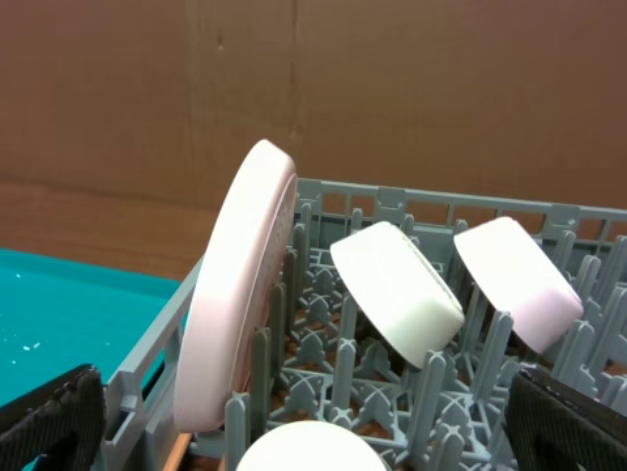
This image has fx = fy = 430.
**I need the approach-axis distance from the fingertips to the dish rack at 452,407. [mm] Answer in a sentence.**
Counting only the direction the gripper points, the dish rack at 452,407 is ahead of the jaw tips by 140 mm.

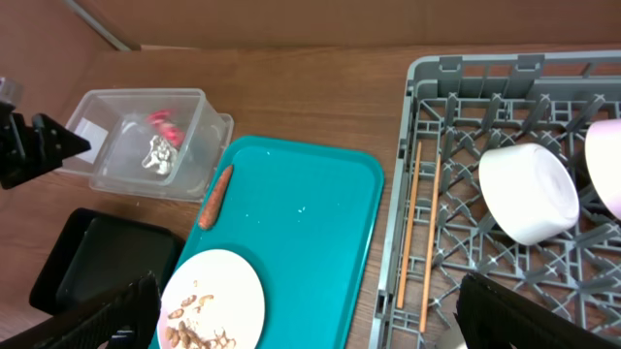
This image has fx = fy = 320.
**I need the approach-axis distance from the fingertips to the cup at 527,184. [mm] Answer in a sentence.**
Counting only the direction the gripper points, the cup at 527,184 is ahead of the jaw tips by 222 mm.

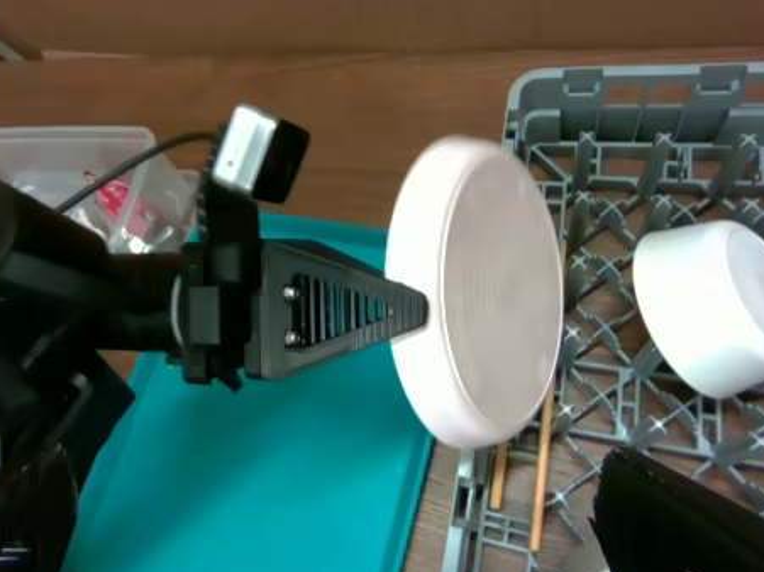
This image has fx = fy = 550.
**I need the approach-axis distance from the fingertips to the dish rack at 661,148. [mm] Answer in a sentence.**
Counting only the direction the gripper points, the dish rack at 661,148 is ahead of the jaw tips by 351 mm.

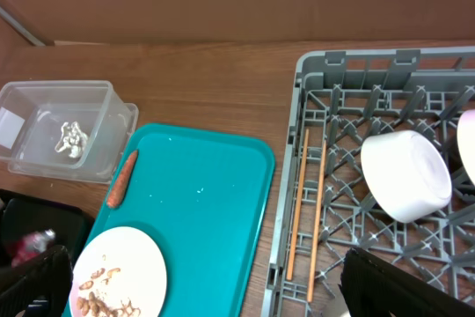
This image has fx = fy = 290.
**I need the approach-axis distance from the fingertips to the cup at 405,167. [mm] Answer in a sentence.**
Counting only the direction the gripper points, the cup at 405,167 is ahead of the jaw tips by 222 mm.

